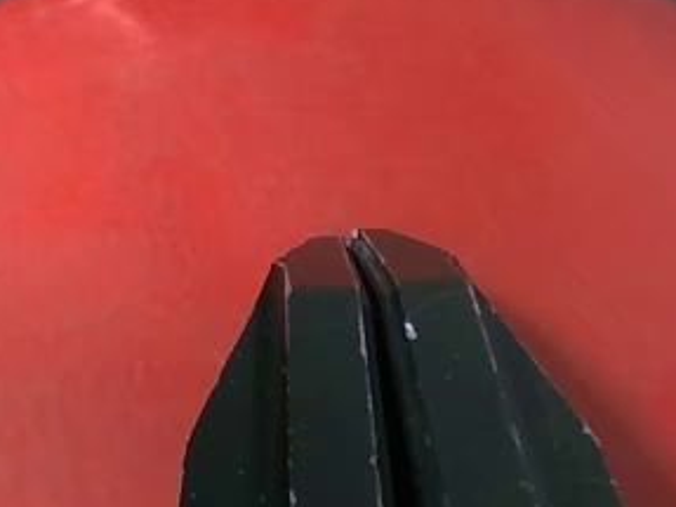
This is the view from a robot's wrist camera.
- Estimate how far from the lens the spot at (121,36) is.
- 12.3 cm
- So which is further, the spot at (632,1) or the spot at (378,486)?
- The spot at (632,1)
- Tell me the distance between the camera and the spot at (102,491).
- 9.6 cm
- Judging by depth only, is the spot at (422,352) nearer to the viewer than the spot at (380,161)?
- Yes
